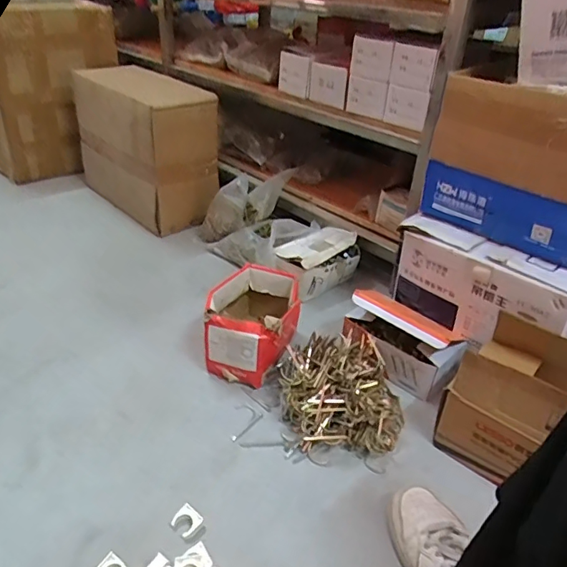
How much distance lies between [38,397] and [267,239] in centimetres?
54.4

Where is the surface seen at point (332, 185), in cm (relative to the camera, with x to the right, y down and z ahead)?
(12.2, -24.4, 122.8)

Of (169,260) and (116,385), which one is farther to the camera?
(169,260)

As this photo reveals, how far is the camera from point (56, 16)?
113.3 centimetres

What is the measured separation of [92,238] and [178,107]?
0.372 meters

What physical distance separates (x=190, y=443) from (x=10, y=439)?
10.14 inches

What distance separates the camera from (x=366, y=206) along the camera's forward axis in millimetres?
1100

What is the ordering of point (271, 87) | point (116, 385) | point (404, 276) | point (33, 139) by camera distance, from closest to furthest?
point (116, 385)
point (404, 276)
point (271, 87)
point (33, 139)

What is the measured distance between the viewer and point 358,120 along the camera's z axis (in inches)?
38.01

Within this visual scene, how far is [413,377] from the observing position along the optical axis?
83.5 cm

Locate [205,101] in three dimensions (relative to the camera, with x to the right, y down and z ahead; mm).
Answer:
(-173, -403, 1079)

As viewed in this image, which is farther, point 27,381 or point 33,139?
point 33,139

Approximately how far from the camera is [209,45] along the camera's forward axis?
46.98 inches

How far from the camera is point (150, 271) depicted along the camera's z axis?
3.511 ft

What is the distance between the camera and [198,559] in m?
0.577

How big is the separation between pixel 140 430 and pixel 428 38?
0.811 metres

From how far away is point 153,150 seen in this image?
1.066 meters

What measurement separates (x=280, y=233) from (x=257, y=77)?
0.351 m

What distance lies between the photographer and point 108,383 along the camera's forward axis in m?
0.804

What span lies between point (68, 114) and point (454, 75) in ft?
3.248

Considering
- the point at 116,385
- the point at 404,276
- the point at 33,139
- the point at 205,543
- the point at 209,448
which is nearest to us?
the point at 205,543

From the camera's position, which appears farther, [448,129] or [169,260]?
[169,260]

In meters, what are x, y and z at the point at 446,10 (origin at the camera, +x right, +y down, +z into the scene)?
(0.234, -0.394, 0.710)
